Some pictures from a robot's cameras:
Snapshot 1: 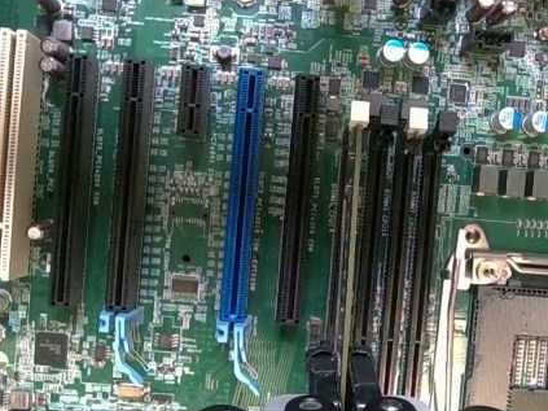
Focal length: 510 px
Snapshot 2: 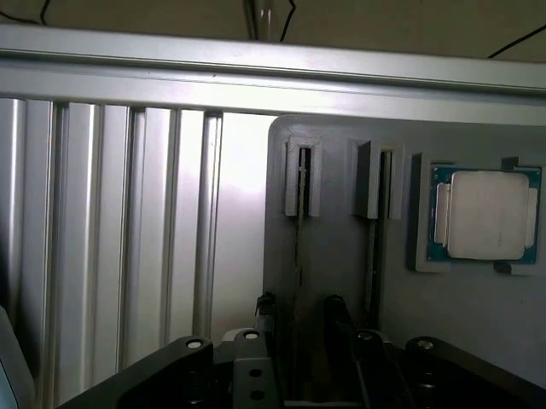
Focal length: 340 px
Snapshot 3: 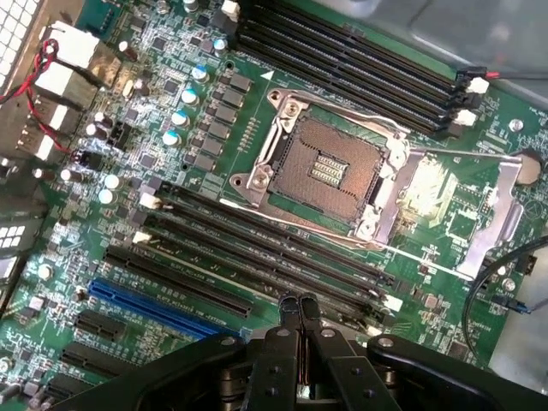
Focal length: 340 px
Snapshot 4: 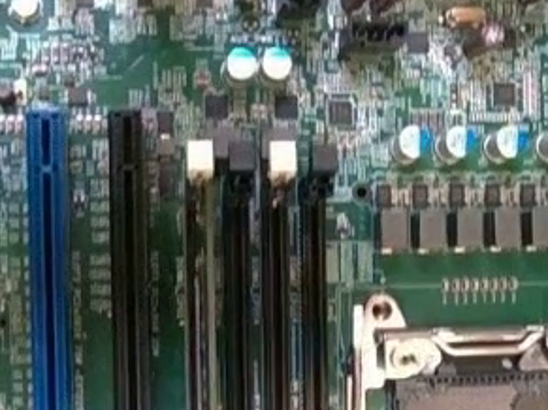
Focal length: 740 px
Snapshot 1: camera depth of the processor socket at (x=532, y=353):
7.5 inches
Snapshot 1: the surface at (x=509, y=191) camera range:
7.4 inches
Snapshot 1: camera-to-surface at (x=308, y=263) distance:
7.6 inches
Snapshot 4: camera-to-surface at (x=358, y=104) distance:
8.2 inches
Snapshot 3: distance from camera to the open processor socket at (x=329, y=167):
8.1 inches
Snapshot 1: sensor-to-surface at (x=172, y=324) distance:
7.6 inches
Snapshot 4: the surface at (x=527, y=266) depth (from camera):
8.4 inches
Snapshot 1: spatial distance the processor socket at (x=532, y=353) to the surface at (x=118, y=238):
6.4 inches
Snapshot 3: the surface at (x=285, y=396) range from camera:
2.8 inches
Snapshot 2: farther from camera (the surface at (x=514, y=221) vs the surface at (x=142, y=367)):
The surface at (x=514, y=221)
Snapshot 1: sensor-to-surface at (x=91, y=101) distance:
7.4 inches
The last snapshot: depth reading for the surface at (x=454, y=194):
8.3 inches
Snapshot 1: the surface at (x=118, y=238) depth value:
7.3 inches
